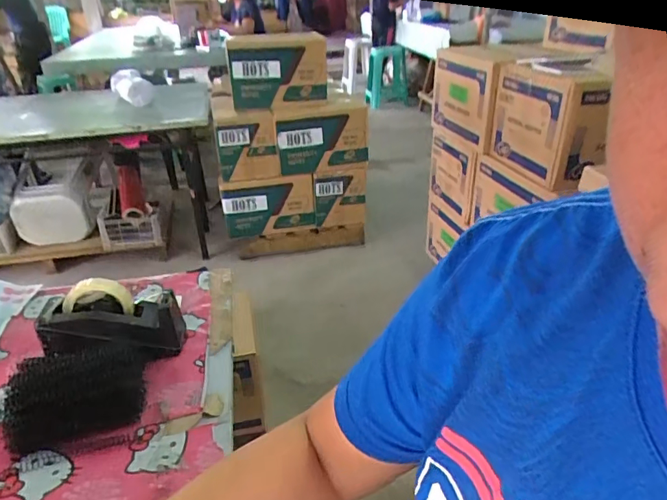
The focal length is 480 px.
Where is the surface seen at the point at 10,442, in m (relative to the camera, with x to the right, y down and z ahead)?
(-0.406, 0.243, 0.610)

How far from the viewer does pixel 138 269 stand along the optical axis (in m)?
2.28

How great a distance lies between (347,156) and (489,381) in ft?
6.84

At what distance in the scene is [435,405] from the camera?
286mm

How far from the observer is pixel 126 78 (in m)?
2.13

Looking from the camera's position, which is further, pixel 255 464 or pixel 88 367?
pixel 88 367

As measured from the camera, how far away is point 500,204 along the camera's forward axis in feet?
5.25

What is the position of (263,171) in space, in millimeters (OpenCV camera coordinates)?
(-308, -344, 2131)

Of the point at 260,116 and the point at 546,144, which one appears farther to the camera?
the point at 260,116

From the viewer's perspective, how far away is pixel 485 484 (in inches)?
9.89

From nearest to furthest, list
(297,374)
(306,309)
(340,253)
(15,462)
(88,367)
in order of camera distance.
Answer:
(15,462) → (88,367) → (297,374) → (306,309) → (340,253)

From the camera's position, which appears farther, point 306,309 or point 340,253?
point 340,253

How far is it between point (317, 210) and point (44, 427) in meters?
1.76

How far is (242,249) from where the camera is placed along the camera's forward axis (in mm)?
2198

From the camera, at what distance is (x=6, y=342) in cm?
79.6

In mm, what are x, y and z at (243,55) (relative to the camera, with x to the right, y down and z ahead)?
(-354, -764, 1900)

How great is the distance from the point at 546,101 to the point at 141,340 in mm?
1110

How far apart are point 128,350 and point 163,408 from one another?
0.12m

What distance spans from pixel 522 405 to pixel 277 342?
1636 mm

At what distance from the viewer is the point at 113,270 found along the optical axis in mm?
2252

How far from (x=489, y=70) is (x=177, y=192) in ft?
6.42

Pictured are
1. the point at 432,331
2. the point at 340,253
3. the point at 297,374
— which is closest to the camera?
the point at 432,331

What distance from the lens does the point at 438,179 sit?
1.86m
